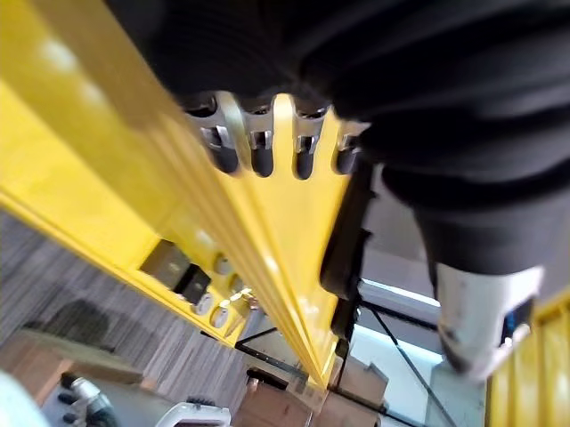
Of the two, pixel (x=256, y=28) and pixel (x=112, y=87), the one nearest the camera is pixel (x=256, y=28).
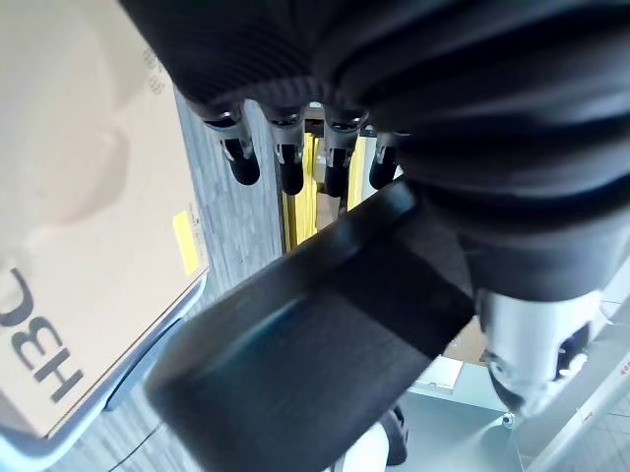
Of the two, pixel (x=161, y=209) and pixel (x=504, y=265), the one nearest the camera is pixel (x=504, y=265).
